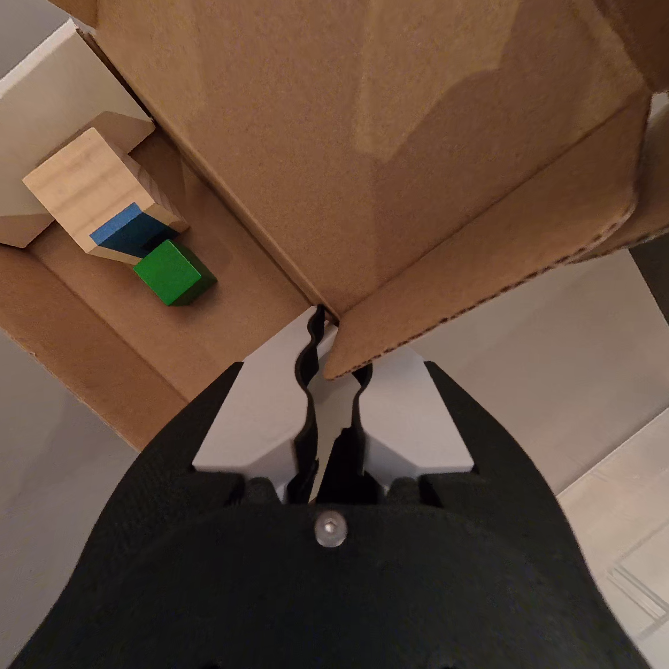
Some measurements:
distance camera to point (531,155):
6.9 centimetres.
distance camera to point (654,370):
19.9 centimetres.
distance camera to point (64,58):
10.8 centimetres.
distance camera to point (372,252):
10.3 centimetres.
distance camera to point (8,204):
13.3 centimetres.
